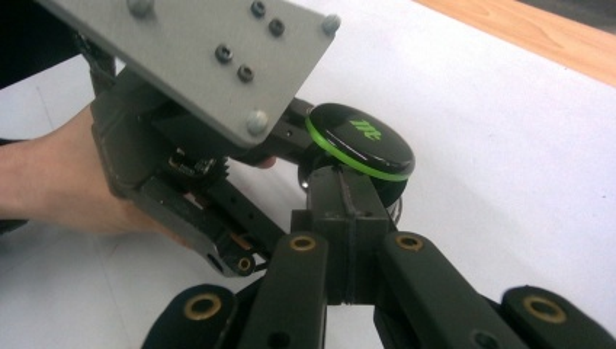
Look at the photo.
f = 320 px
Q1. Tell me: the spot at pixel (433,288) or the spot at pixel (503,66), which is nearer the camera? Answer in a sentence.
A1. I'd say the spot at pixel (433,288).

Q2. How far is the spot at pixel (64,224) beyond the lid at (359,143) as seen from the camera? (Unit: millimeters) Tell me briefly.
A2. Roughly 31 millimetres.

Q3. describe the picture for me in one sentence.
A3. a close view of dark gripper arms around a round black object with a green rim, with a grey metal plate and someone's hand on the left, over a white surface.

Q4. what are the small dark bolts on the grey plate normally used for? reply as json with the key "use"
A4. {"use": "fastening parts together"}

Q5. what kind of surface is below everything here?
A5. a plain white surface

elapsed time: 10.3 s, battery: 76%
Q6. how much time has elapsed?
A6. 10.3 s

